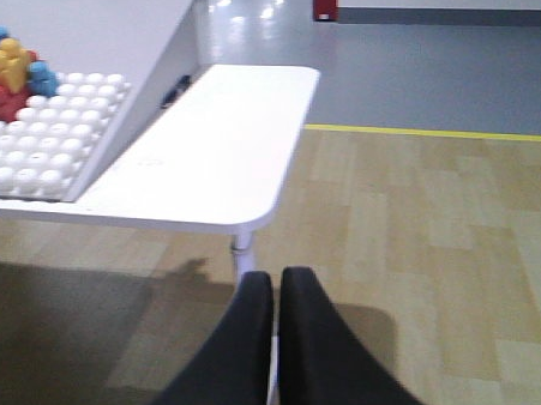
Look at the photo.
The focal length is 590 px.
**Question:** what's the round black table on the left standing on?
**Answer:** the table is actually white with rounded corners, and it's standing on a wood-look floor.

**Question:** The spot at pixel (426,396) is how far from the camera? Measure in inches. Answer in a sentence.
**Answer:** In this image, the depth of the spot at pixel (426,396) is roughly 50.5 in.

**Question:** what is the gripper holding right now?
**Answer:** nothing, it's empty

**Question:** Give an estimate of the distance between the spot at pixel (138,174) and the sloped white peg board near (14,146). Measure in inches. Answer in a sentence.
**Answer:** In the real scene, the spot at pixel (138,174) and the sloped white peg board near (14,146) are separated by 6.3 in, point to point.

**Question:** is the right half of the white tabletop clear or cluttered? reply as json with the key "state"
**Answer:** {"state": "clear"}

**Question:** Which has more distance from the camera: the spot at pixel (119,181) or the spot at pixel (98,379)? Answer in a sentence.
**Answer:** Comparing how far the spot at pixel (98,379) and the spot at pixel (119,181) are from the camera, the farther is the spot at pixel (98,379).

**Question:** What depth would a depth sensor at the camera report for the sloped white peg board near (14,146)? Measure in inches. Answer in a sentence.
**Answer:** The camera sees the sloped white peg board near (14,146) at a depth of 30.4 in.

